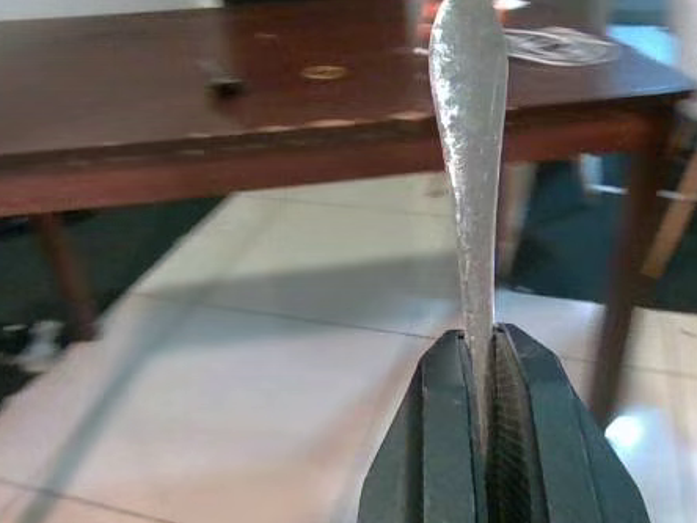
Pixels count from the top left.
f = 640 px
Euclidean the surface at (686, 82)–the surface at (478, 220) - 70 centimeters
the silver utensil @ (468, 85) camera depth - 11 centimeters
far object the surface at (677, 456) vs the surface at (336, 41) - the surface at (677, 456)
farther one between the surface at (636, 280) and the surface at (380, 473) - the surface at (636, 280)
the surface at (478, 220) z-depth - 10 centimeters
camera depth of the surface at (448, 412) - 8 centimeters
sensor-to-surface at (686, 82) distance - 67 centimeters
